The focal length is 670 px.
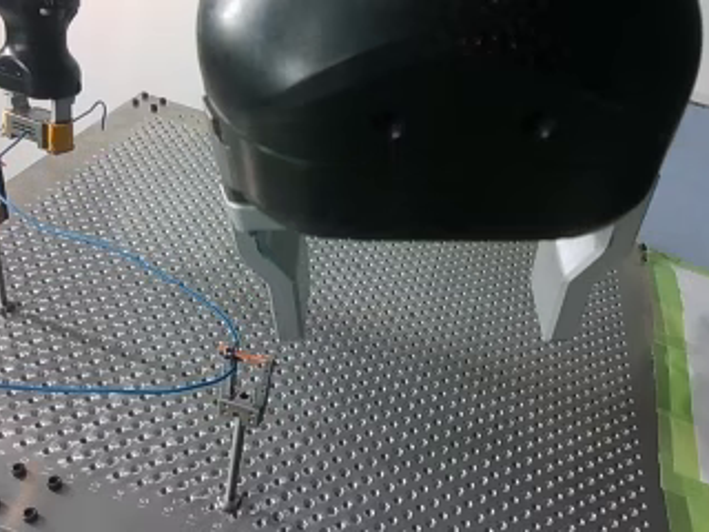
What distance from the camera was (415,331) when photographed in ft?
2.45

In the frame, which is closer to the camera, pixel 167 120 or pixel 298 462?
pixel 298 462

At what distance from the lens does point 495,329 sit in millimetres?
778

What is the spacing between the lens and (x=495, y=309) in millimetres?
807

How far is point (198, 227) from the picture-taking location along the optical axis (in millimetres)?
827

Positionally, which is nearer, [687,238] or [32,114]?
[32,114]

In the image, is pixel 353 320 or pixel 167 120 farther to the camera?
pixel 167 120

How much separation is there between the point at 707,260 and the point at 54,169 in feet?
3.10

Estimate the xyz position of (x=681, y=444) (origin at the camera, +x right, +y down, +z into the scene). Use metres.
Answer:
(0.339, 0.185, 0.686)

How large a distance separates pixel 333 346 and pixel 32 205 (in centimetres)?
39.5

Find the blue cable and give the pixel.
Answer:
(134, 258)

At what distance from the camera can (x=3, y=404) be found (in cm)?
57.2

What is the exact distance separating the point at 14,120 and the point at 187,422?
32.8cm

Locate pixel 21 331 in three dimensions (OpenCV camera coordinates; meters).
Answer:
(-0.311, 0.061, 0.639)

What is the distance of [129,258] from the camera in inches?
29.69

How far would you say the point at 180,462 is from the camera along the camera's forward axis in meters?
0.56

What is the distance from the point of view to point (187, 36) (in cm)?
152.0

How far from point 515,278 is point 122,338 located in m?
0.49
